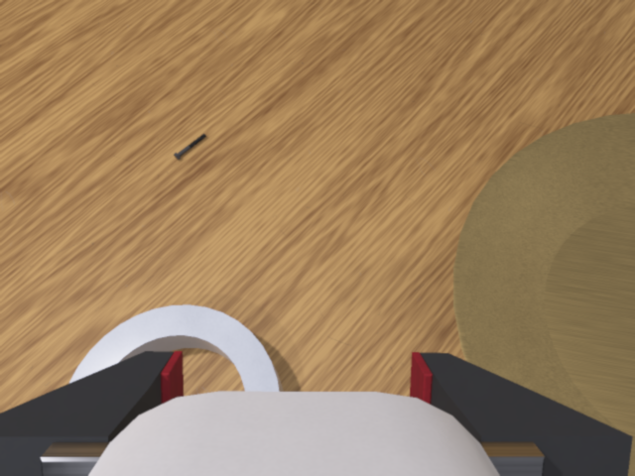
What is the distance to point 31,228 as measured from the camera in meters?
0.34

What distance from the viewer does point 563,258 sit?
30.0cm

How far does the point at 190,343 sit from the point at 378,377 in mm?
103

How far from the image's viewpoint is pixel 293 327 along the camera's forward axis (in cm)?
29.5

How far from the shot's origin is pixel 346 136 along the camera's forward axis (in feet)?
1.16

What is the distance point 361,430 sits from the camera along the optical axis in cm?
7.9

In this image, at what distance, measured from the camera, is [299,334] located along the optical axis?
0.29 m

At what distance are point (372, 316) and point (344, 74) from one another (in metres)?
0.18

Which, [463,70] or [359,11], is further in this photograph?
[359,11]

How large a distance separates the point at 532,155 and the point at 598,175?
4.4 centimetres

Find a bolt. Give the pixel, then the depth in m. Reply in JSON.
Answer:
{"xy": [189, 147], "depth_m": 0.353}

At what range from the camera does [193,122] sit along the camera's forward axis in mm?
367

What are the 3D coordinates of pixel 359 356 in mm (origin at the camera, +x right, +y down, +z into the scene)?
(23, 65, 285)

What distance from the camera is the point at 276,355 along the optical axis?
0.944 ft

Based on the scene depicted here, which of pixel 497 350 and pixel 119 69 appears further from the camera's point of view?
pixel 119 69

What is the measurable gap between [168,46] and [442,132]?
0.720 ft

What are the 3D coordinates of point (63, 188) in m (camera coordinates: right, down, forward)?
(-0.168, -0.033, 0.347)

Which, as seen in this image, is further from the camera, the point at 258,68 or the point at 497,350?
the point at 258,68
